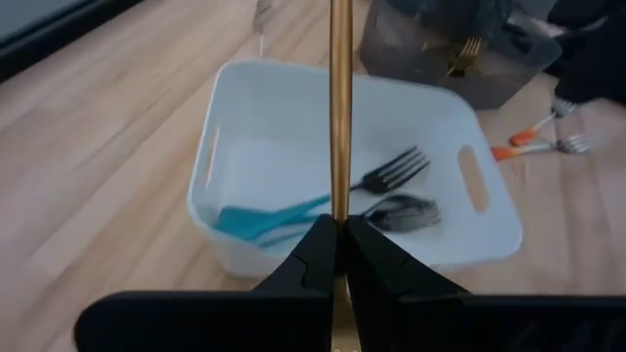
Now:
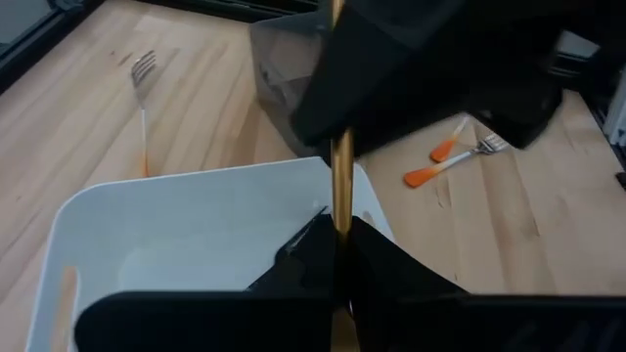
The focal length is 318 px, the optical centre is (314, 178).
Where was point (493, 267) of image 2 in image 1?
[561, 245]
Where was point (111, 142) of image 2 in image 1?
[230, 55]
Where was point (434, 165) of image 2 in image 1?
[513, 148]
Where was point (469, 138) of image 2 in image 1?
[549, 134]
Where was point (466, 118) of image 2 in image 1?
[548, 117]
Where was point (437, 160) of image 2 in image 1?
[516, 144]
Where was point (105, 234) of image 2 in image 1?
[235, 109]
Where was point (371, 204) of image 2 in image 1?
[476, 140]
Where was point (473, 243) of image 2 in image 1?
[544, 221]
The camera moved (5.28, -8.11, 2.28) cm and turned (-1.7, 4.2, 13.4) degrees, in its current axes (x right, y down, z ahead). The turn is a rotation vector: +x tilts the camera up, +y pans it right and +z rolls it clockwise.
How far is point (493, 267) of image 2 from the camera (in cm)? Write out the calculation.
Match in image 1: (561, 245)
Lens distortion: small
Without the rotation = (561, 245) rotated by (1.7, -4.2, -13.4) degrees = (532, 179)
Parallax in y = 179 − 267 = -88 px
Pixels from centre = 179 − 178 = 1 px
Depth = (focal length × move down − pixels from centre × move ahead) / parallax = (318 × (-8.11) − 1 × 2.28) / (-88) = (-2578.98 − 2.28) / (-88) = -2581.26 / (-88) = 29.3 cm
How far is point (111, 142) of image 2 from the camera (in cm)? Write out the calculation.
Match in image 1: (230, 55)
Lens distortion: small
Without the rotation = (230, 55) rotated by (1.7, -4.2, -13.4) degrees = (175, 67)
Parallax in y = 67 − 142 = -75 px
Pixels from centre = 67 − 178 = -111 px
Depth = (focal length × move down − pixels from centre × move ahead) / parallax = (318 × (-8.11) − (-111) × 2.28) / (-75) = (-2578.98 − (-253.08)) / (-75) = -2325.9 / (-75) = 31.0 cm
